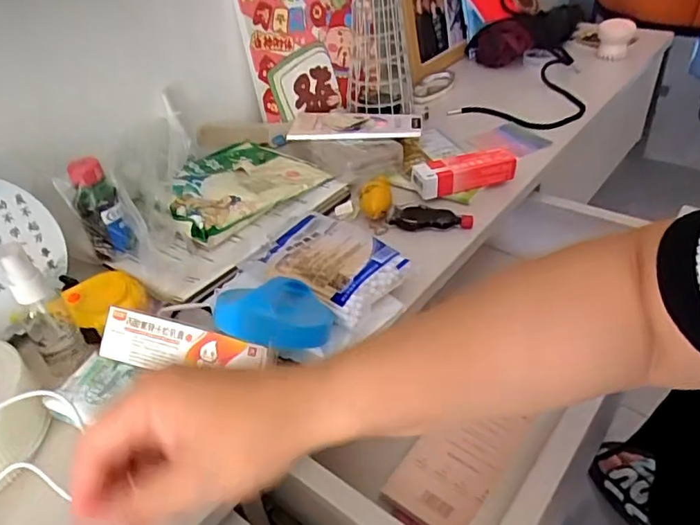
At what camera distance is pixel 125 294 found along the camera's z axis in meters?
0.466

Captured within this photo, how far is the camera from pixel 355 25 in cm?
68.8

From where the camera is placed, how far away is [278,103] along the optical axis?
28.17 inches

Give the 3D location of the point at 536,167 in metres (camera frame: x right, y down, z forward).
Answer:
(0.219, -0.111, 0.650)

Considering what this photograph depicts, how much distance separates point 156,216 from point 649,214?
1.272 metres

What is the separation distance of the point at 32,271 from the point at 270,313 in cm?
17.0

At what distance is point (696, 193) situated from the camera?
141.6cm

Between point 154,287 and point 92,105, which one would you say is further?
point 92,105

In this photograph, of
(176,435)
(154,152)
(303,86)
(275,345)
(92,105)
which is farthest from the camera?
(303,86)

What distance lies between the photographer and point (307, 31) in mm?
691

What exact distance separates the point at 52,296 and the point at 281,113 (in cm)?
41.5

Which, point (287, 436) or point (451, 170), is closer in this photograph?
point (287, 436)

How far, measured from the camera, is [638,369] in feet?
1.041

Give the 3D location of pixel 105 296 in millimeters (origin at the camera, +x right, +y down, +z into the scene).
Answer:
(-210, 29, 464)

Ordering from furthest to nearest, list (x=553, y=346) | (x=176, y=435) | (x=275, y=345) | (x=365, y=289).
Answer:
(x=365, y=289) → (x=275, y=345) → (x=553, y=346) → (x=176, y=435)

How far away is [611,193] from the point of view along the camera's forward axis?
1.353 metres

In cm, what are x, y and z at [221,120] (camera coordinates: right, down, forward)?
(-16.7, -18.3, 70.3)

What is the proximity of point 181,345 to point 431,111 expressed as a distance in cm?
51.9

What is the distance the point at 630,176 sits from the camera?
136.0 cm

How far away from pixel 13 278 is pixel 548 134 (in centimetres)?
59.9

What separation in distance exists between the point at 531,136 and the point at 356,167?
22.8 centimetres

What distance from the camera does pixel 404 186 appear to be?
632 mm

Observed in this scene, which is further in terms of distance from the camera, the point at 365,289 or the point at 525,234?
the point at 525,234
